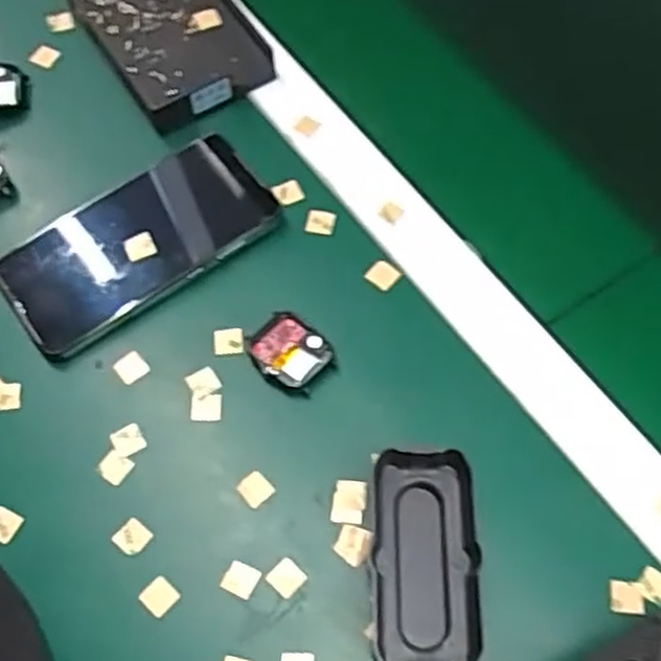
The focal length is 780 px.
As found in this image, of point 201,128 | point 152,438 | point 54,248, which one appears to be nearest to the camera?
point 152,438

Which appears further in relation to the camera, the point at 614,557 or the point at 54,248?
the point at 54,248

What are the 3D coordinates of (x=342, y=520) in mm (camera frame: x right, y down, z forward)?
(6, 101, 406)

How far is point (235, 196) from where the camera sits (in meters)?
0.490

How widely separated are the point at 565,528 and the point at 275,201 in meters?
0.256

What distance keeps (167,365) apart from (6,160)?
0.597 ft

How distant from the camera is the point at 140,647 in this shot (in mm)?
377

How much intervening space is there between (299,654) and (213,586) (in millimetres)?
55

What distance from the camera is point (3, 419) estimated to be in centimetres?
43.3

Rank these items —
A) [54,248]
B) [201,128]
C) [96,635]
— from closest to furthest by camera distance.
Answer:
1. [96,635]
2. [54,248]
3. [201,128]

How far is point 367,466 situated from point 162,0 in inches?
13.92

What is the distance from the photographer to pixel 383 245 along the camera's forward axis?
0.493m

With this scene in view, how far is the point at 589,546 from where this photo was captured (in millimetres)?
399

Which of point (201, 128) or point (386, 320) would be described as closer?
point (386, 320)

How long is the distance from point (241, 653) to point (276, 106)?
34.9 cm

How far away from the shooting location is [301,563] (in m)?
0.393

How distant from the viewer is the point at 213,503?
40.9 centimetres

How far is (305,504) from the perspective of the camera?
0.410 meters

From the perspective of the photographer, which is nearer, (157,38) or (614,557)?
(614,557)

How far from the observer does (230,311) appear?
462 mm

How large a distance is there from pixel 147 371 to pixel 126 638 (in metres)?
0.146

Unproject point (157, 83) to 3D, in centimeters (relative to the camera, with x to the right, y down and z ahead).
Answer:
(-11.3, -16.0, 52.9)

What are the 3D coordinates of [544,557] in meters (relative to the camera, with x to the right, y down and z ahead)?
(0.112, 0.119, 0.401)
